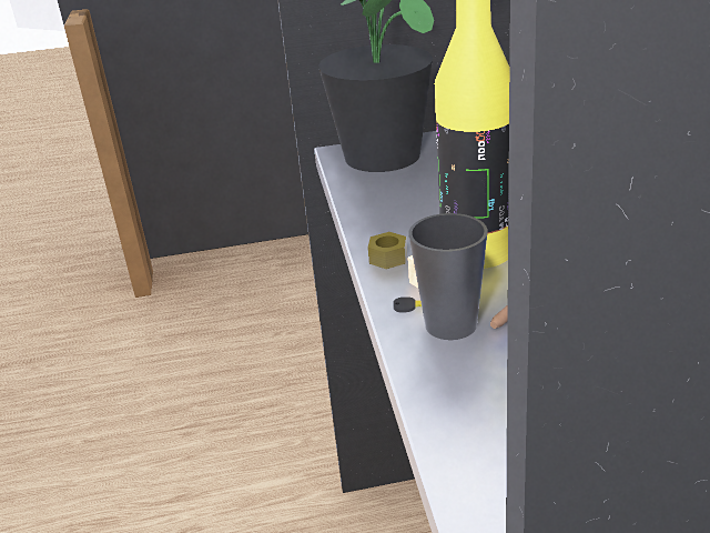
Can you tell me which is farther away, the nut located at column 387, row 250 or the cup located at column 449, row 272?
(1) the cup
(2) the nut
2
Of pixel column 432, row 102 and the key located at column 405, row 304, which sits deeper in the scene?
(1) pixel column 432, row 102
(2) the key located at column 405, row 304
1
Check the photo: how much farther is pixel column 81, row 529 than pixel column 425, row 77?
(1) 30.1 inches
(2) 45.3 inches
1
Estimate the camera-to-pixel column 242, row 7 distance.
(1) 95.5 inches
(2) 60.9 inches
1
